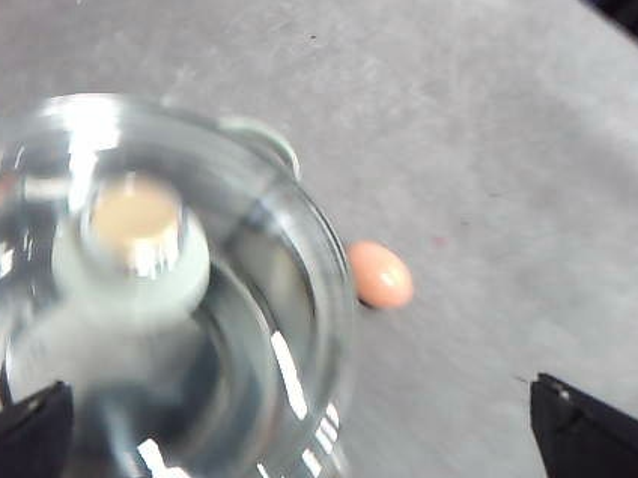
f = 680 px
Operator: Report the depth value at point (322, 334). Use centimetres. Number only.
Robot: 37.3
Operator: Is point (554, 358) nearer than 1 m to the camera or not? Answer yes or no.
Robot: Yes
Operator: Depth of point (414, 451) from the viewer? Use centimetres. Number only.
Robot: 48.1
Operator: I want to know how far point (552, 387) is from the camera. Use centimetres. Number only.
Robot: 12.4
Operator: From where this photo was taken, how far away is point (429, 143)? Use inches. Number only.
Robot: 26.1
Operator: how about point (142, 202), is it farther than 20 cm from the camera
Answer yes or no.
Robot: Yes
